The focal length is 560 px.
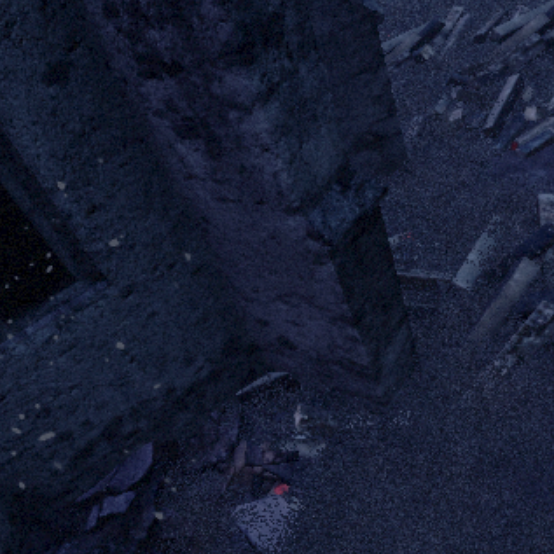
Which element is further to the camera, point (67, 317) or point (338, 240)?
point (67, 317)

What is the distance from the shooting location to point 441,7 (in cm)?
1110

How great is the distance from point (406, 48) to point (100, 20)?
24.6 feet

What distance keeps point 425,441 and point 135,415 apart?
2.54 m

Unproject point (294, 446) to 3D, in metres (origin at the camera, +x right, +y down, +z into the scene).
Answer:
(0.16, 1.58, 5.00)

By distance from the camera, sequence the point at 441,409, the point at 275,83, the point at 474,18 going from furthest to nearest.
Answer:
the point at 474,18
the point at 441,409
the point at 275,83

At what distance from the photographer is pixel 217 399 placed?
5290 mm

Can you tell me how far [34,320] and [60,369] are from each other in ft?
1.45

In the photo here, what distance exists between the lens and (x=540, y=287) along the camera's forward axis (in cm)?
501

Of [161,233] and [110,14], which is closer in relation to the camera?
[110,14]

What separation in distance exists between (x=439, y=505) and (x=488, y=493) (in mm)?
376

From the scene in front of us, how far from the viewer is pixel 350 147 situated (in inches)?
281

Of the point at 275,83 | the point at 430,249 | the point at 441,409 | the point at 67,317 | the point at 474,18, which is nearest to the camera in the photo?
the point at 275,83

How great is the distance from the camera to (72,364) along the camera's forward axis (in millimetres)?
4334

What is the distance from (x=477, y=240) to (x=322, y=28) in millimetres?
2762

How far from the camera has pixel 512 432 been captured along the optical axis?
4.26 m

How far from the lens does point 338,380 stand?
486 centimetres

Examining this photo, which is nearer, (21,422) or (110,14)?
(110,14)

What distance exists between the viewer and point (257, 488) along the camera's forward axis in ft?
15.7

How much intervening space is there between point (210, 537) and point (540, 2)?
9.89 m

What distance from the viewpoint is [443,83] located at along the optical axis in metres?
9.22

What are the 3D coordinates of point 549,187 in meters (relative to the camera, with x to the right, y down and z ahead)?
(3.22, -1.00, 6.82)

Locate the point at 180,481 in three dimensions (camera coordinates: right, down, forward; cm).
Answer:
(-86, 184, 479)
